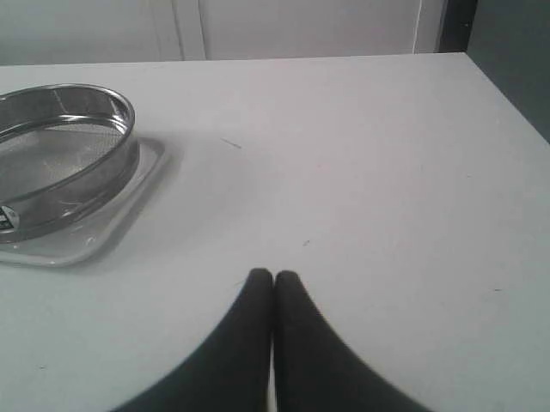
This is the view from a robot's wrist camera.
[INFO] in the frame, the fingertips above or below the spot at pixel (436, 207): Below.
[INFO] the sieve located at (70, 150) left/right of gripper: Left.
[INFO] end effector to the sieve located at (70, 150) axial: 35.7 centimeters.
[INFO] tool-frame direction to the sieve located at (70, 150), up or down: Down.
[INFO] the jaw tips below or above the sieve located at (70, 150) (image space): Below.
